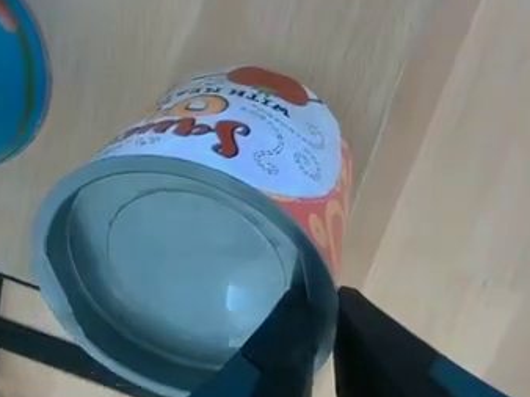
Question: how much left or right till im lined up with the can at column 192, row 223
Answer: 2.8 centimeters left

Question: Along the direction of approach, how far does the can at column 192, row 223 lie ahead of the tips?
Answer: 0.9 centimeters

Question: Which vertical way does the arm shift, in its camera's picture, to aim straight at the can at column 192, row 223?
Answer: up

